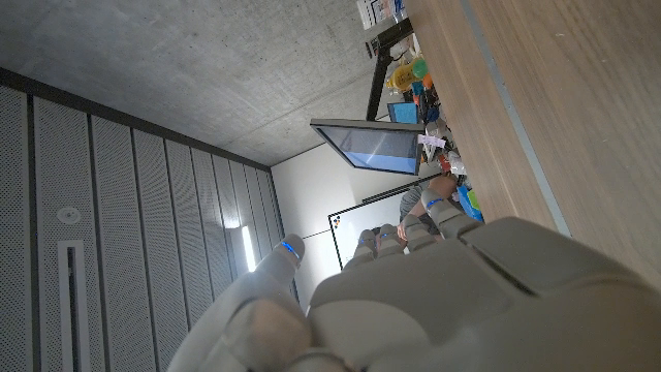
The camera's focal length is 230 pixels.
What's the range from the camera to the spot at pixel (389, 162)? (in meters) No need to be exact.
1.1
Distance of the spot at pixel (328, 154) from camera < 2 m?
no
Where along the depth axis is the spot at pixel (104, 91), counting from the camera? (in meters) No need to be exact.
1.2
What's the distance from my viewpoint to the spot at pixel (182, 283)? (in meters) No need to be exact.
1.4
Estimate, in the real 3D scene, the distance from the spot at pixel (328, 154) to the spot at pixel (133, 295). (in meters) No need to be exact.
2.0
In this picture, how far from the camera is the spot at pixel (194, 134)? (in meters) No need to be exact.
1.8
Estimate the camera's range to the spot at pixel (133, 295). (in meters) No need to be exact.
1.2
